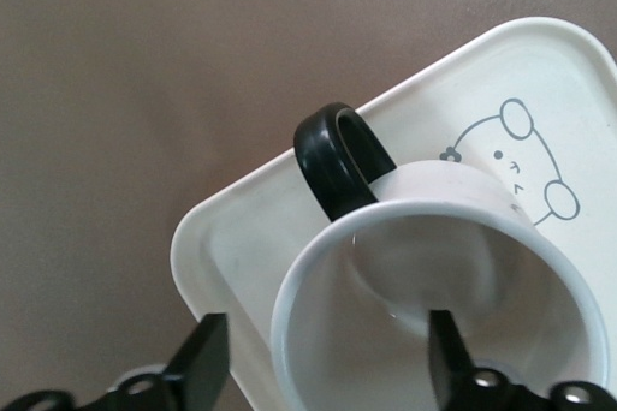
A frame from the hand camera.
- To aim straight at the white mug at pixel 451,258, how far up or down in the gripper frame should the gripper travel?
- 11 millimeters up
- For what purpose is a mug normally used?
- Drinking beverages
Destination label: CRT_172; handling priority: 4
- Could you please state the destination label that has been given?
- The destination label is CRT_172.
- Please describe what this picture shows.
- A white mug with a black handle rests on a white tray bearing a cartoon bear drawing, on a brown surface, with black gripper fingers visible at the bottom edge.
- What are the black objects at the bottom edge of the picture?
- They are the fingers of a gripper.
